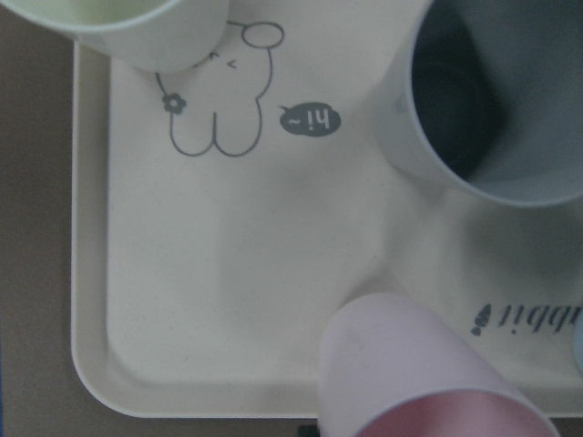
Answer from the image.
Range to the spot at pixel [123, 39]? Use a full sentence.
The distance between the lens and the spot at pixel [123, 39] is 122 millimeters.

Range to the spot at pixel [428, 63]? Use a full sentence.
The distance between the lens and the spot at pixel [428, 63] is 196 millimeters.

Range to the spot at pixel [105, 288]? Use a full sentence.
The distance between the lens and the spot at pixel [105, 288] is 197 millimeters.

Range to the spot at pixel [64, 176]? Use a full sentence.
The distance between the lens and the spot at pixel [64, 176] is 195 millimeters.

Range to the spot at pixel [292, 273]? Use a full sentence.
The distance between the lens and the spot at pixel [292, 273] is 202 millimeters.

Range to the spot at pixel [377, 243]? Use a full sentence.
The distance between the lens and the spot at pixel [377, 243] is 204 millimeters.

